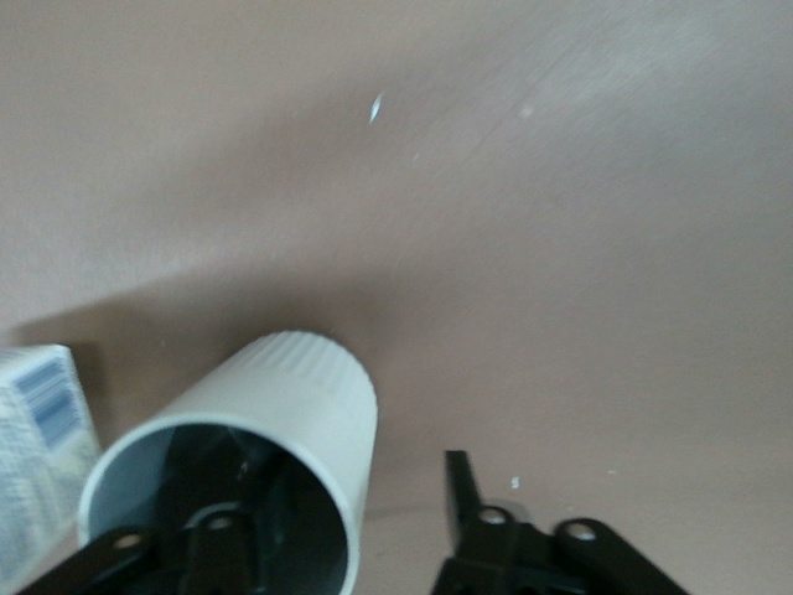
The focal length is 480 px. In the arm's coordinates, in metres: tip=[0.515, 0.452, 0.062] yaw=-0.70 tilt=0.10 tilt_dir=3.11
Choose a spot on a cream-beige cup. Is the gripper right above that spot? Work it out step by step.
Cream-beige cup: at (290, 397)
Going straight down, the gripper lands at: (368, 474)
Offset right in the image: about -0.025 m
Offset up in the image: about 0.028 m
Image right, in the arm's axes = (cos(yaw), sin(yaw)) = (cos(-0.70), sin(-0.70)) = (0.765, -0.644)
Image up, in the arm's axes = (-sin(yaw), cos(yaw)) = (0.644, 0.765)
Move = offset right * image right + offset up * image up = -0.025 * (0.765, -0.644) + 0.028 * (0.644, 0.765) = (-0.001, 0.038) m
Target = tip + move = (0.515, 0.452) + (-0.001, 0.038) = (0.514, 0.490) m
Length of the move = sqrt((-0.001)^2 + 0.038^2) = 0.038 m
Lined up (within 0.02 m)? 0.038 >= 0.02, so no
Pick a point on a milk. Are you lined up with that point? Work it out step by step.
Milk: at (43, 460)
Going straight down, the gripper lands at: (368, 474)
Offset right in the image: about -0.134 m
Offset up in the image: about -0.010 m, after correcting for the viewing angle (in raw pixels, the point is above the landing spot)
Image right, in the arm's axes = (cos(yaw), sin(yaw)) = (cos(-0.70), sin(-0.70)) = (0.765, -0.644)
Image up, in the arm's axes = (-sin(yaw), cos(yaw)) = (0.644, 0.765)
Move = offset right * image right + offset up * image up = -0.134 * (0.765, -0.644) + (-0.010) * (0.644, 0.765) = (-0.109, 0.079) m
Target = tip + move = (0.515, 0.452) + (-0.109, 0.079) = (0.406, 0.531) m
Length of the move = sqrt((-0.109)^2 + 0.079^2) = 0.135 m
Lined up (within 0.02 m)? 0.135 >= 0.02, so no
